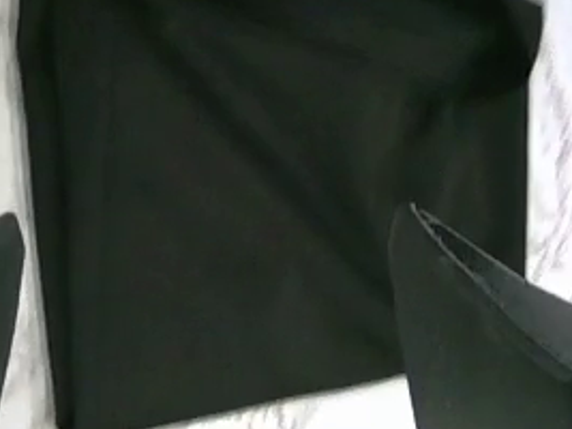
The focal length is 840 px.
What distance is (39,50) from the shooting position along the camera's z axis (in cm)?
29.4

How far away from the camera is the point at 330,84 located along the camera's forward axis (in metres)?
0.35

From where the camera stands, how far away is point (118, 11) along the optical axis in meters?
0.30

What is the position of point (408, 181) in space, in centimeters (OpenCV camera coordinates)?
(5.4, -1.6, 38.5)

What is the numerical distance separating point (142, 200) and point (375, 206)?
0.11m

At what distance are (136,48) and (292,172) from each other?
86 millimetres

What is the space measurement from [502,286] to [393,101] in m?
0.27

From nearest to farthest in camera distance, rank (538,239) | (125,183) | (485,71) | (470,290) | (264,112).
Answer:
(470,290) → (125,183) → (264,112) → (485,71) → (538,239)

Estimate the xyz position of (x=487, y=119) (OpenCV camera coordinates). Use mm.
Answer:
(95, -46, 406)

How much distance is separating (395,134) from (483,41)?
6.4 cm

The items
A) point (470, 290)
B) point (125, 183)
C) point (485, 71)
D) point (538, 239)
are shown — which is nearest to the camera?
point (470, 290)

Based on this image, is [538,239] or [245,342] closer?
[245,342]

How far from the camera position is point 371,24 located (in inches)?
13.94

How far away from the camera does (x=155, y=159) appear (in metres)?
0.32

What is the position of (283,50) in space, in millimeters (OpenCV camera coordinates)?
(-1, -66, 334)

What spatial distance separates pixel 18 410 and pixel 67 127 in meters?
0.12

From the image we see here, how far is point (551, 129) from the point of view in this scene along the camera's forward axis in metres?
0.44

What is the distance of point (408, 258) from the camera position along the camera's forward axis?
14.1cm

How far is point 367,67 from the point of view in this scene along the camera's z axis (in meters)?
0.36

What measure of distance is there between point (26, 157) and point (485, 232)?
0.22m

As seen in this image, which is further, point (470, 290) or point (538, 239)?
point (538, 239)

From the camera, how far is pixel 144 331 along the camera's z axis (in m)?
0.33

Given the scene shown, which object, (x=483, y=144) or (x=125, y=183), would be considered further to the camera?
(x=483, y=144)
